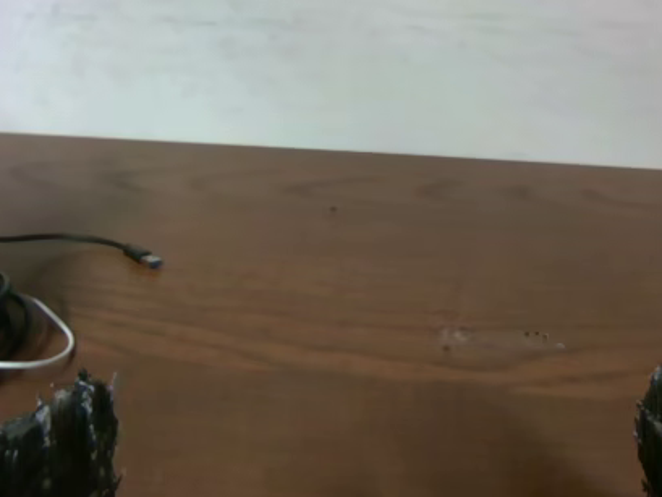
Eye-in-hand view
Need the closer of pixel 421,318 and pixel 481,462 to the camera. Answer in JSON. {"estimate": "pixel 481,462"}
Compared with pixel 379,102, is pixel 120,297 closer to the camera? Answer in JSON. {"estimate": true}
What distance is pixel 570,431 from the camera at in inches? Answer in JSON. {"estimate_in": 11.2}
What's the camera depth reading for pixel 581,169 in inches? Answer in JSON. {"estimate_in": 22.4}
